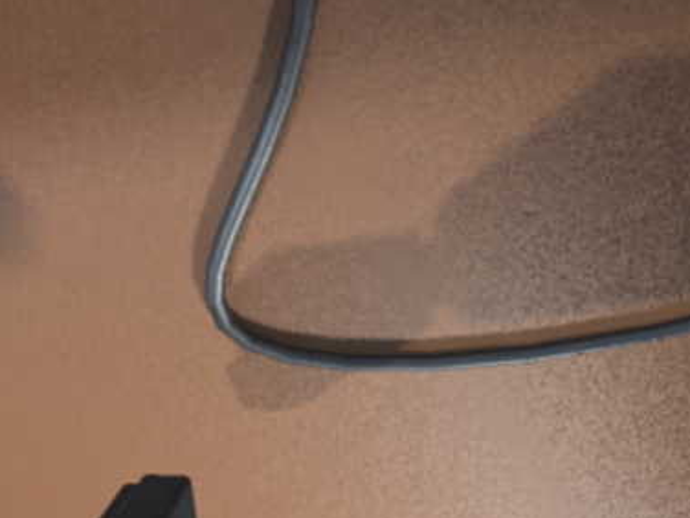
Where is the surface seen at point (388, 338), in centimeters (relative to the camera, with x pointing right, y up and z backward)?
(0.9, -1.6, -13.4)

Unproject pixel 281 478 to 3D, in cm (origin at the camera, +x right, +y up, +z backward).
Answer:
(-1.4, -4.9, -15.3)

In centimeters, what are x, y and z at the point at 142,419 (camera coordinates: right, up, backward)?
(-3.9, -3.1, -13.8)

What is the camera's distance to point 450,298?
0.429ft

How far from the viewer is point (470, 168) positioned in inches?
4.56

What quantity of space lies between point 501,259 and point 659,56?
44mm

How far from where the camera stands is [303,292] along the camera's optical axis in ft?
0.413

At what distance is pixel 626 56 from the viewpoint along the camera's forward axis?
108mm

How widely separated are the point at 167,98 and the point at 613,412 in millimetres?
119

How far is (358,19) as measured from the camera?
10.0 cm

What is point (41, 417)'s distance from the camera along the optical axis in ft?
0.440

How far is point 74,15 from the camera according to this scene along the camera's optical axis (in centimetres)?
9.6

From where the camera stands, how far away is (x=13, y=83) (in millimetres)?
100

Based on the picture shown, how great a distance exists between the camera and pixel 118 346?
5.00 inches

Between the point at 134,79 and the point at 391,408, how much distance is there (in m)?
0.082

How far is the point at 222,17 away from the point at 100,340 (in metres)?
0.061
